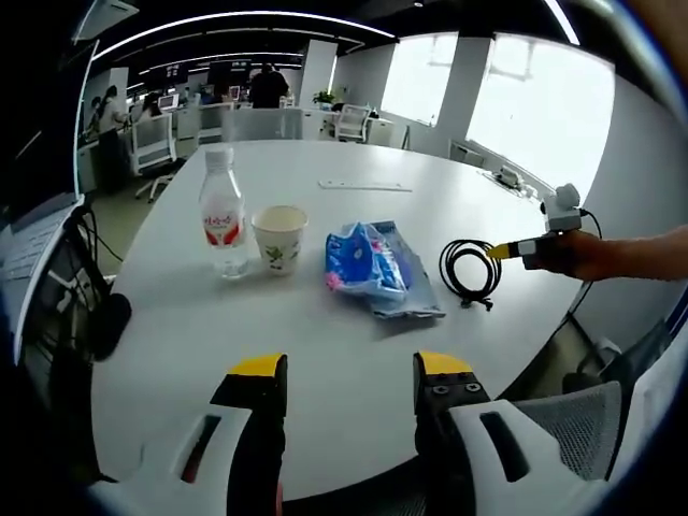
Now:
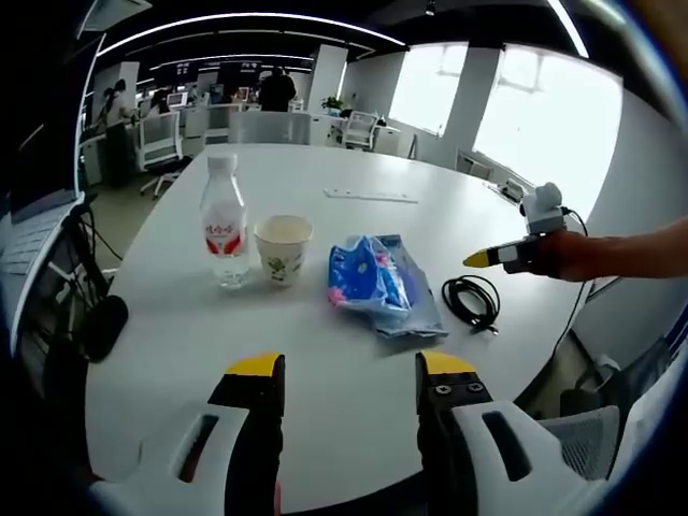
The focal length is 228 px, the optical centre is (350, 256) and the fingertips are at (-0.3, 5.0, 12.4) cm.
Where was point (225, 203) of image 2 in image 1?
[223, 195]
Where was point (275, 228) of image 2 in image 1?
[272, 217]
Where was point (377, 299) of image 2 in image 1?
[373, 281]
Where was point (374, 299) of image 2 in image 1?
[370, 281]
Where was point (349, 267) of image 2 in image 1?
[345, 253]
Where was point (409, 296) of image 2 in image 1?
[404, 279]
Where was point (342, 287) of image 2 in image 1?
[339, 272]
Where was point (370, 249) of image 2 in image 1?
[365, 236]
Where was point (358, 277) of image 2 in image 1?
[354, 263]
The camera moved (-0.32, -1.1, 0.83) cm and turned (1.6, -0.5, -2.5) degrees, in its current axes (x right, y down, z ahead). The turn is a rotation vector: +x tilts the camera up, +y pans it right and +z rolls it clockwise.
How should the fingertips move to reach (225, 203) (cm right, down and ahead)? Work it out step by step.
Same point in image 1: (223, 195)
Lens distortion: too large to triangulate
Estimated depth ≈ 20.6 cm
Right of the camera ≈ -13.0 cm
Down from the camera ≈ -5.5 cm
From the fingertips = (right, down, depth) − fingertips = (-13.0, -5.5, 20.6) − (-0.3, 5.0, 12.4) = (-12.7, -10.5, 8.2) cm
Would the fingertips close on that exact spot? no
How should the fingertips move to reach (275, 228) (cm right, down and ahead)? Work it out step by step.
Same point in image 1: (272, 217)
Lens distortion: small
With the camera's turn undone = (272, 217) rotated by (-1.6, 0.5, 2.5) degrees = (276, 220)
Parallax in y = 220 − 228 = -8 px, too small to triangulate
Estimated depth ≈ 29.3 cm
Right of the camera ≈ -10.1 cm
Down from the camera ≈ -3.8 cm
From the fingertips = (right, down, depth) − fingertips = (-10.1, -3.8, 29.3) − (-0.3, 5.0, 12.4) = (-9.8, -8.8, 16.9) cm
Would the fingertips close on that exact spot? no
